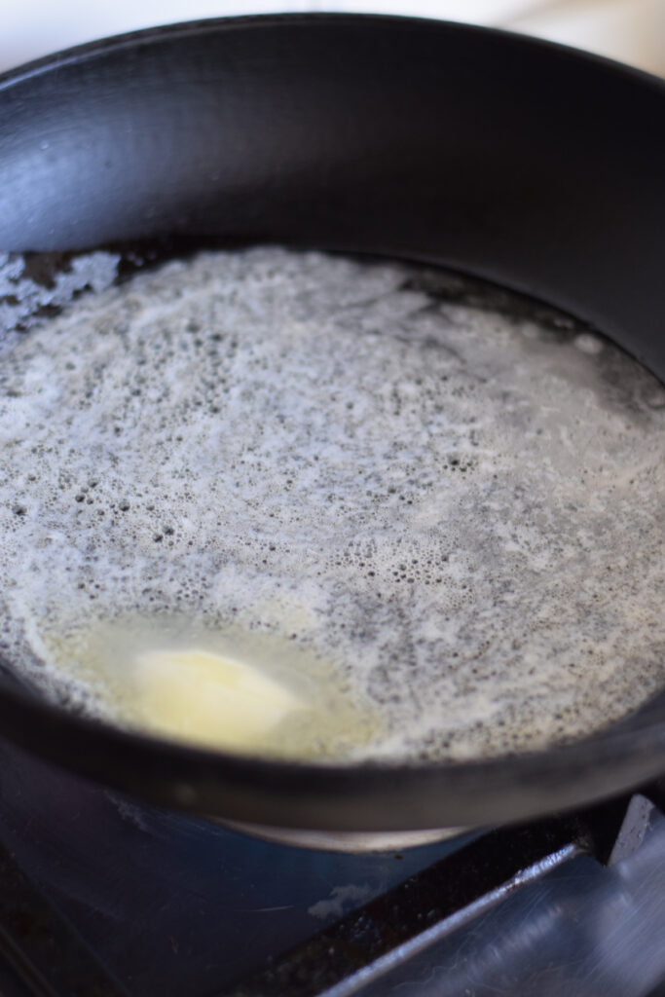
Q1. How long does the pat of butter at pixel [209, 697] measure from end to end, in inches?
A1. 1.7

